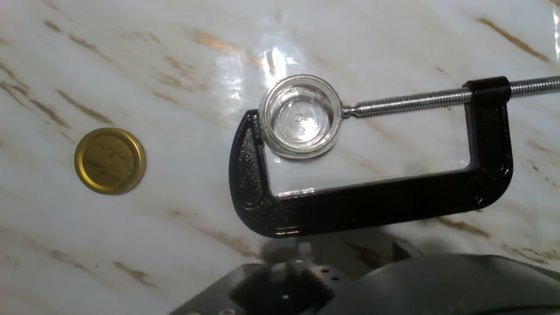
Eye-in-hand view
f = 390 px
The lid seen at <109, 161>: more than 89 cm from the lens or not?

No.

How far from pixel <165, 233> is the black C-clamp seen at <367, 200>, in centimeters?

22.3

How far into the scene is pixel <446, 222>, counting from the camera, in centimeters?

43.7

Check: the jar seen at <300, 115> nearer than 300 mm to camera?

No.

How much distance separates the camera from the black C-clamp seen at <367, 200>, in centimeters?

42.1

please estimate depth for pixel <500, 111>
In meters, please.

0.414

